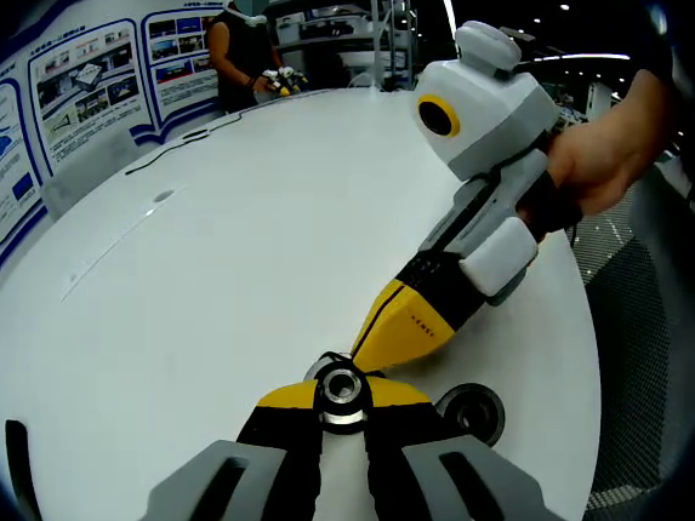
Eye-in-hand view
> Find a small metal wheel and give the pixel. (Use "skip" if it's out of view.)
column 342, row 389
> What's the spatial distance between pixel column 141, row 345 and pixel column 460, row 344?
approx. 24.7 centimetres
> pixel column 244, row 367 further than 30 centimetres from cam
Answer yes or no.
no
